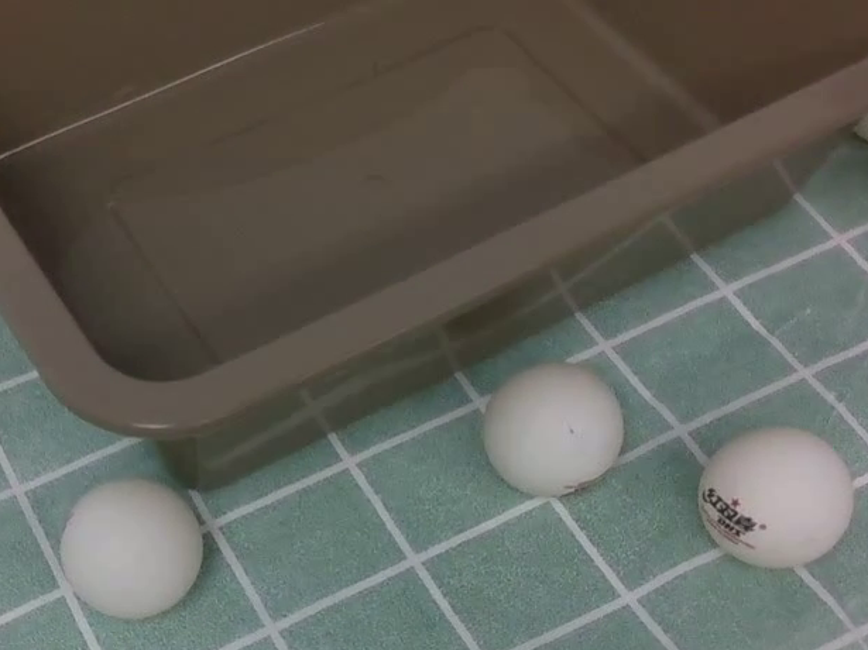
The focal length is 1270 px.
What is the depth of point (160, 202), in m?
0.451
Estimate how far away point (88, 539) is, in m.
0.346
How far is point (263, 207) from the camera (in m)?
0.448
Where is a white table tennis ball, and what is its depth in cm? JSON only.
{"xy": [775, 492], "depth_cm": 34.3}
